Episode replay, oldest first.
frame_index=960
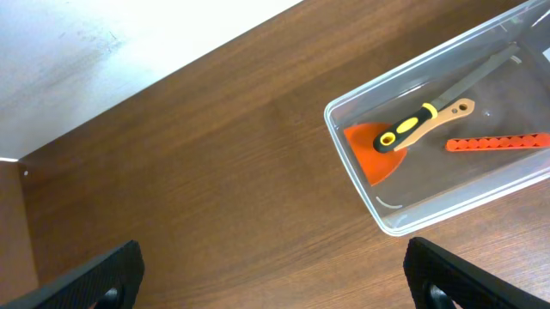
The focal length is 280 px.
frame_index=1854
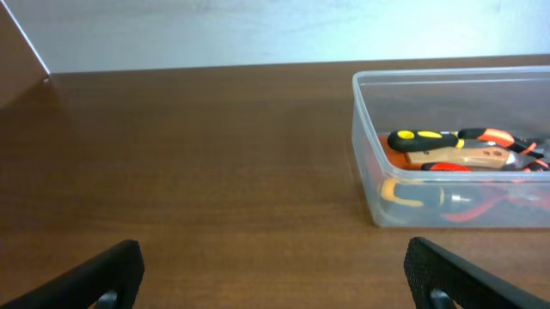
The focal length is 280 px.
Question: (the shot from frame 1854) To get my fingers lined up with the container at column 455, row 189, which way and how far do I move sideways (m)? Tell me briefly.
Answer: 0.167 m right.

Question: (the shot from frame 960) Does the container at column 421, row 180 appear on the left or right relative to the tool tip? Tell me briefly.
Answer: Right for the container at column 421, row 180.

